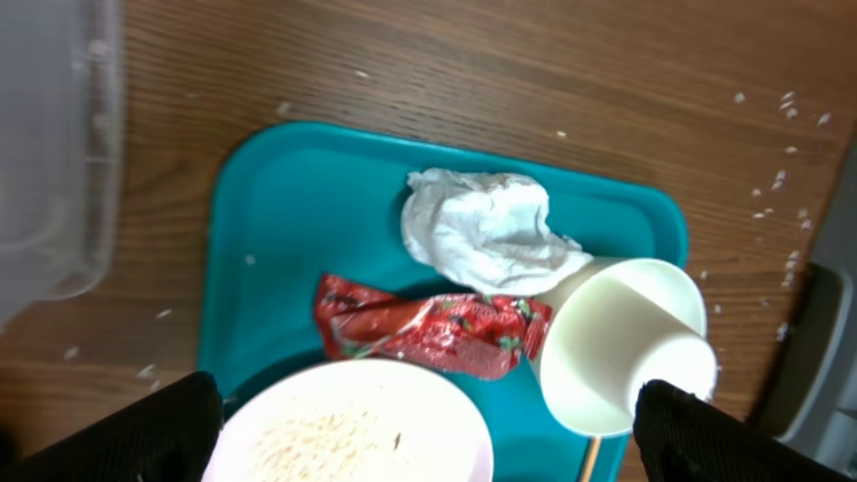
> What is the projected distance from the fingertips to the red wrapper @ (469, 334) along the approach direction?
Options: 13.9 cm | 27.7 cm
13.9 cm
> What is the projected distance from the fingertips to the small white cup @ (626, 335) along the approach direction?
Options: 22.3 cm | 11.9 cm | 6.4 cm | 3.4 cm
11.9 cm
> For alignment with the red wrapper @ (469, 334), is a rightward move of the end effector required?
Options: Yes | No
Yes
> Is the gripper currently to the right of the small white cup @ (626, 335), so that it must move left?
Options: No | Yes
No
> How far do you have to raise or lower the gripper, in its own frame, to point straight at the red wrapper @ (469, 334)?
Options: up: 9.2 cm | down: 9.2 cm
down: 9.2 cm
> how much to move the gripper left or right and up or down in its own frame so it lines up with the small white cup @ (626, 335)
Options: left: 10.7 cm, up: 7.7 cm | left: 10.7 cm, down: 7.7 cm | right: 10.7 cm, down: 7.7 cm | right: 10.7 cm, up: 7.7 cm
right: 10.7 cm, down: 7.7 cm
